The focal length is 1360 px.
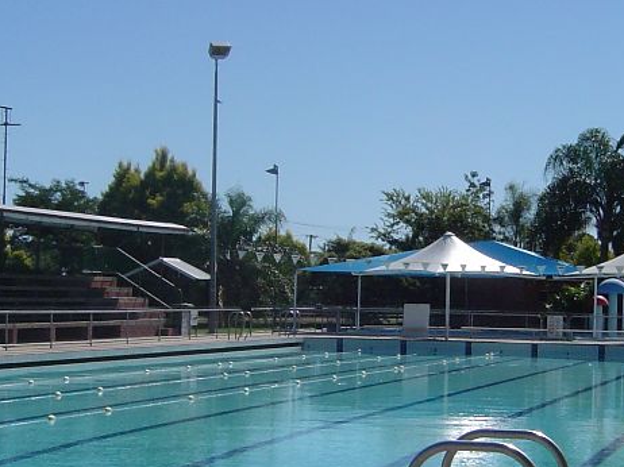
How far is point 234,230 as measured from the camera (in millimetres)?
51632

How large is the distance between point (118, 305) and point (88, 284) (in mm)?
949

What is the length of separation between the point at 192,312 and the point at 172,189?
2918cm

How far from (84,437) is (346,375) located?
11.1 metres

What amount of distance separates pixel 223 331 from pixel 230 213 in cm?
1779

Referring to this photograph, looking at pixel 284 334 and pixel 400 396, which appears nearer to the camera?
pixel 400 396

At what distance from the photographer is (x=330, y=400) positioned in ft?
67.0

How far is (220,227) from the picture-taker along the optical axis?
51156 millimetres

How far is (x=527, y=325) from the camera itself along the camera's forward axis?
41.8m

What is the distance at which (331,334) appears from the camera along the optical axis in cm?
3687

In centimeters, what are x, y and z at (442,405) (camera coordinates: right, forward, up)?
(189, 1954, -250)

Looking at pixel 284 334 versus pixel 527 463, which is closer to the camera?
pixel 527 463

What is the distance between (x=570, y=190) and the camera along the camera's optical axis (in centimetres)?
5038

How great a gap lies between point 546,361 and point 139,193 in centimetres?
3382

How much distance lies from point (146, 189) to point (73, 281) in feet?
87.0

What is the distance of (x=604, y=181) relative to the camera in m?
50.0

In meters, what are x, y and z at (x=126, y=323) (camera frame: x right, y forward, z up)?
(-4.16, 30.53, -2.02)

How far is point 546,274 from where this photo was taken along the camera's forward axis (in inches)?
1499

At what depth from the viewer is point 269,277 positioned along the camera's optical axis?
4968cm

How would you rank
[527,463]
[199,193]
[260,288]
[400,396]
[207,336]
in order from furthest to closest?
[199,193] > [260,288] > [207,336] > [400,396] > [527,463]

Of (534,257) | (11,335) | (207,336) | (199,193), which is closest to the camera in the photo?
(11,335)

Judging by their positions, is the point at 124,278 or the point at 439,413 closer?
the point at 439,413

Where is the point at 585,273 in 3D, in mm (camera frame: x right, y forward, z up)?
(7215, 35603, -1046)
